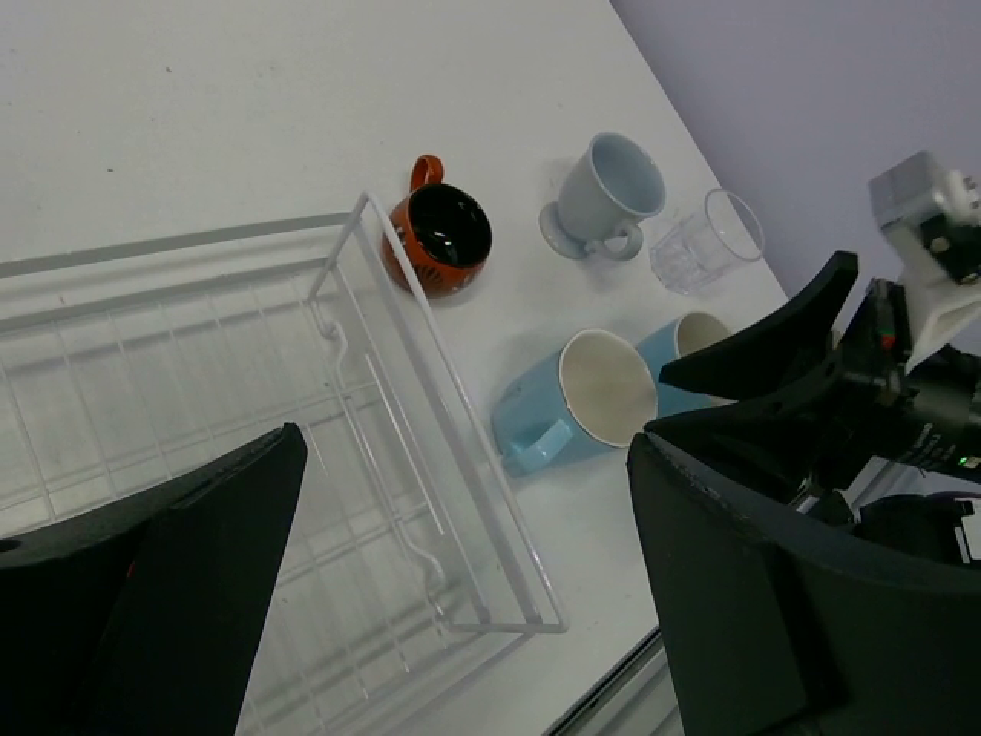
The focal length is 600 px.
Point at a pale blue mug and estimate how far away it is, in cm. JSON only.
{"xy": [549, 402], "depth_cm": 38.9}
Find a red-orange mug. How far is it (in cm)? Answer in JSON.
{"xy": [440, 226], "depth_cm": 49.0}
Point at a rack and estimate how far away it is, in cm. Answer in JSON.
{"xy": [155, 353], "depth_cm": 37.4}
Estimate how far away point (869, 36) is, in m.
0.650
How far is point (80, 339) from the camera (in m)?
0.356
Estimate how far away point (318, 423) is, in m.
0.408
